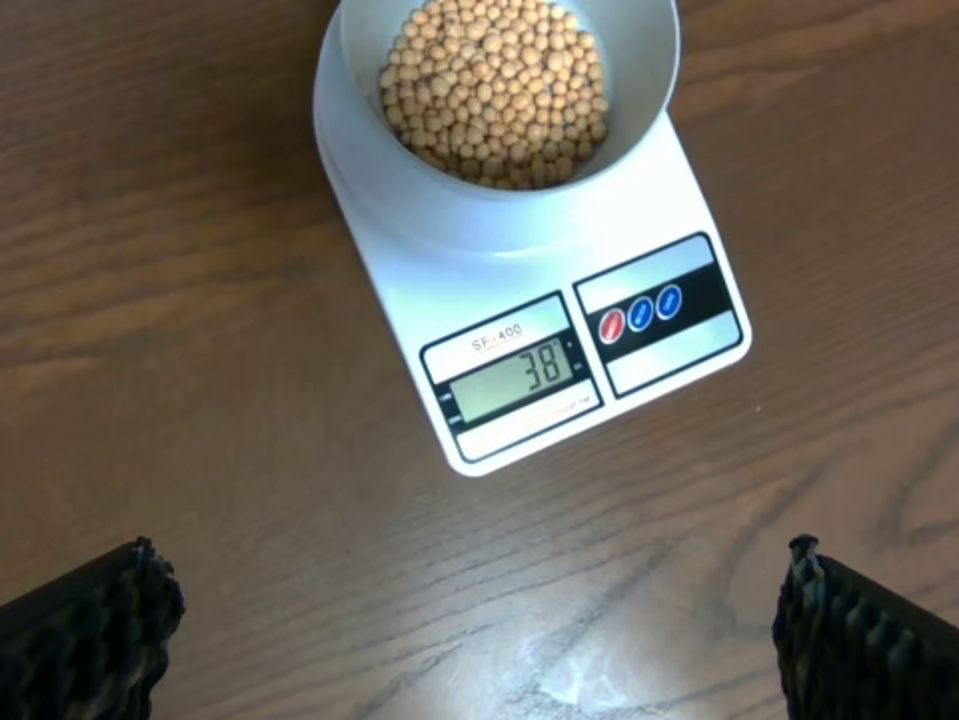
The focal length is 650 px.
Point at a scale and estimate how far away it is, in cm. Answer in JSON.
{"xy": [560, 293], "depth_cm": 28.5}
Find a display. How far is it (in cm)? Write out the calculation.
Pixel: (528, 371)
Endpoints: (456, 403), (565, 356)
Span in pixels = √((565 − 456)² + (403 − 356)²) = 119 px
Actual span ≈ 5.2 cm
Distance from the camera = focal length × actual span / span in pixels = 650 × 5.2 / 119 = 28.4 cm
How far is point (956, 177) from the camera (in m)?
0.33
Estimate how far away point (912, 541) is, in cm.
31.8
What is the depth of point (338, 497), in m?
0.29
